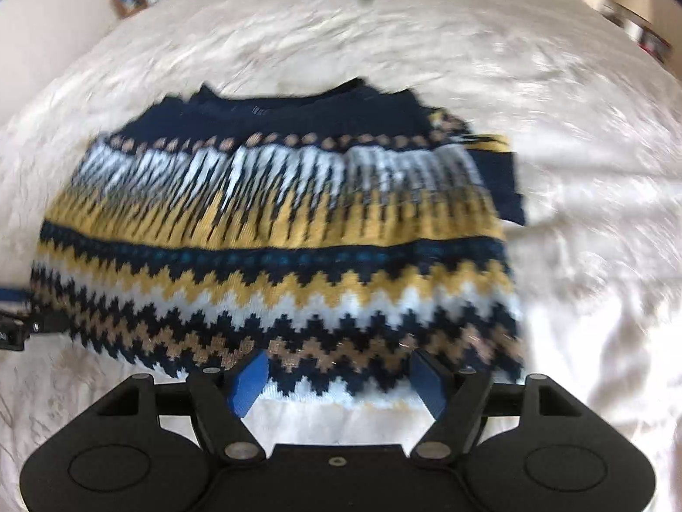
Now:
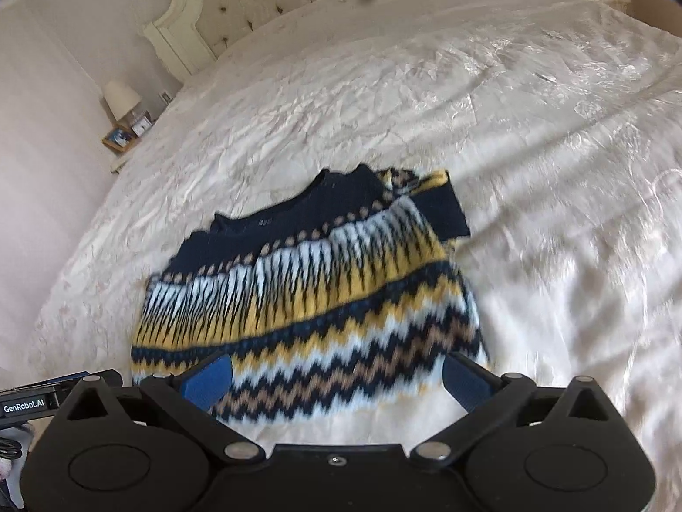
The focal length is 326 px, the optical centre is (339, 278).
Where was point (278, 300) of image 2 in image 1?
[252, 209]
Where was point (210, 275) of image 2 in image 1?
[168, 151]
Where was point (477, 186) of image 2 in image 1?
[535, 175]
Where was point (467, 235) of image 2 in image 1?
[518, 222]
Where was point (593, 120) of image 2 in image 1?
[655, 174]
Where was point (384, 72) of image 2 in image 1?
[447, 23]
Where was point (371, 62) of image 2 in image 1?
[434, 11]
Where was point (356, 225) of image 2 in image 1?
[387, 152]
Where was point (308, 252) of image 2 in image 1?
[312, 161]
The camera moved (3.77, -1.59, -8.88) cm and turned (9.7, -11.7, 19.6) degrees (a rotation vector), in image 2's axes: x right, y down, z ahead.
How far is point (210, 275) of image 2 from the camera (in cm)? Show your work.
Same point in image 1: (168, 151)
Lens distortion: too large to triangulate
Estimated depth: about 36.6 cm
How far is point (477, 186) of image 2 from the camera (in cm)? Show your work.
Same point in image 1: (535, 175)
Lens distortion: too large to triangulate
Estimated depth: about 29.8 cm
